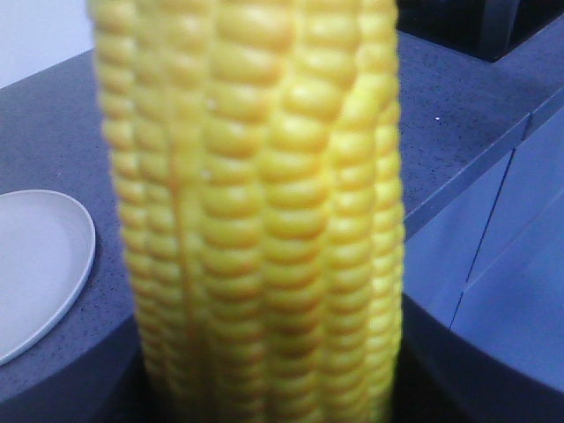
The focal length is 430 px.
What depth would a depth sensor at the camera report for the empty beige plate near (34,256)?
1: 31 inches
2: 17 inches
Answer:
2
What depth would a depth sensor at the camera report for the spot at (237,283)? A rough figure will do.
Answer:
3 inches
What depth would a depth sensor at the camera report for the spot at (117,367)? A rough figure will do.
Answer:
3 inches
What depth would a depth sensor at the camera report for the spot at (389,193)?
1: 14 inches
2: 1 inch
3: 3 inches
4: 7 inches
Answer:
3
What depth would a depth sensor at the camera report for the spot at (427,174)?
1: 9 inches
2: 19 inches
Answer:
2
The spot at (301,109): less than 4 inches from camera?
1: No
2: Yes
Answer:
2
